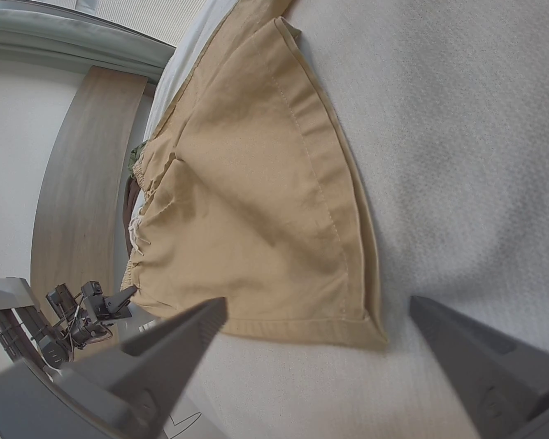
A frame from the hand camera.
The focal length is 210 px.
- pixel [326, 102] range from camera: 106 mm
- pixel [277, 342] range from camera: 136 mm
- pixel [184, 96] range from camera: 381 mm
- pixel [417, 75] range from camera: 66 mm
